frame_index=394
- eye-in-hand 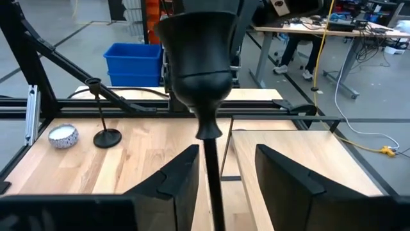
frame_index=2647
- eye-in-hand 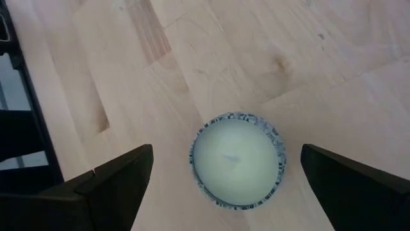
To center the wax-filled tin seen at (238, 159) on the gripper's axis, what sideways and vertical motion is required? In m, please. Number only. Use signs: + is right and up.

(0.010, -0.015)

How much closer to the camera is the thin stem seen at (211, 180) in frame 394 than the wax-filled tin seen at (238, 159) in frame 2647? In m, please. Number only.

0.037

